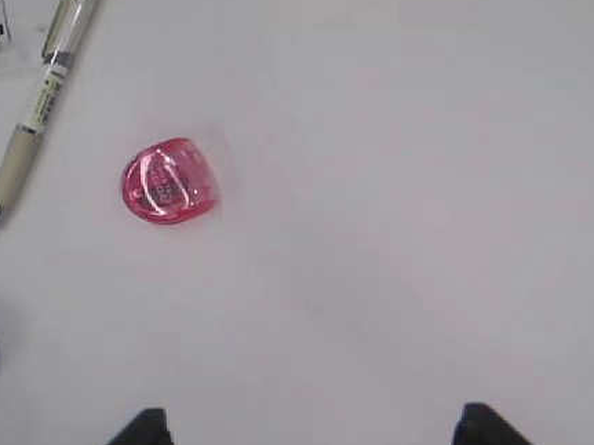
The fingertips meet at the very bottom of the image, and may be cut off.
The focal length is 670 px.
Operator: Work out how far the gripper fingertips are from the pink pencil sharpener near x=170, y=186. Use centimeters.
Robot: Around 21.8 cm, I'd say.
